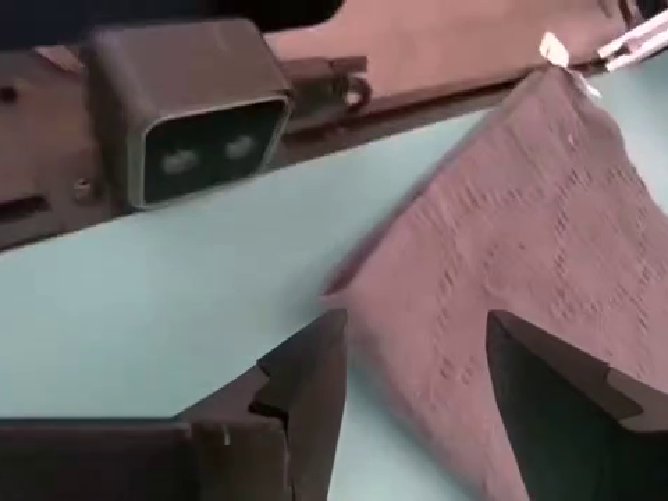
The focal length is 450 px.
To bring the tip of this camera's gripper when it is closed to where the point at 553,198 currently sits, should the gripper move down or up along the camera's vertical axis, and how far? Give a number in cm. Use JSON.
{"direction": "up", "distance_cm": 4.9}

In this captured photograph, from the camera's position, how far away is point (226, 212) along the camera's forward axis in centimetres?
17.5

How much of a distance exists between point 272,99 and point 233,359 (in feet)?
0.296

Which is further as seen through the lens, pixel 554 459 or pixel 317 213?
pixel 317 213

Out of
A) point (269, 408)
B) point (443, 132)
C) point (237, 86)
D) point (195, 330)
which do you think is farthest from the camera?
point (443, 132)

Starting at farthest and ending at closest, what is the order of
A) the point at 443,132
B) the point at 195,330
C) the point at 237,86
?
the point at 443,132
the point at 195,330
the point at 237,86

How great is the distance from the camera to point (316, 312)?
180 millimetres

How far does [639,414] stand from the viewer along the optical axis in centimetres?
5.6

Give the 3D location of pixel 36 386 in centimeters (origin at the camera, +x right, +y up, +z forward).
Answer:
(-8.4, -3.8, 13.3)

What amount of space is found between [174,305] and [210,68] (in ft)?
0.264

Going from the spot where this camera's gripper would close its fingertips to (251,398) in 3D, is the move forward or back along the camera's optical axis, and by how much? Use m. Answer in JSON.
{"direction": "back", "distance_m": 0.044}

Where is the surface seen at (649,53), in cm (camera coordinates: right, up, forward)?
(24.1, 15.1, 32.4)

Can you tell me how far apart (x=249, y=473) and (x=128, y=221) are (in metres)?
0.129

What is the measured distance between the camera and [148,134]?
4.14 inches

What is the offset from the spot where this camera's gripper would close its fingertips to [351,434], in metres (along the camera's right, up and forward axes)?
(-0.012, -0.051, 0.061)

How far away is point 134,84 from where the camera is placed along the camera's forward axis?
4.02 inches

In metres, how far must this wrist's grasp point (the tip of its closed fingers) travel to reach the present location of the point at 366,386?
0.074

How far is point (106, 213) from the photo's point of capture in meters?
0.152

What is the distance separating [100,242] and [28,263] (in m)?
0.020

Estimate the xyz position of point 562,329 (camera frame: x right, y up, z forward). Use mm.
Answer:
(117, -40, 220)

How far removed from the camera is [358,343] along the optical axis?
6.55 inches

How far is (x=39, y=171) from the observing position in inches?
5.68

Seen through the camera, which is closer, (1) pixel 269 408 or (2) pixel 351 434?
(1) pixel 269 408

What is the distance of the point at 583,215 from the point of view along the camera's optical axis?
0.254 meters

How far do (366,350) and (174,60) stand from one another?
11.2 centimetres

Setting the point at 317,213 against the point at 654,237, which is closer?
the point at 317,213
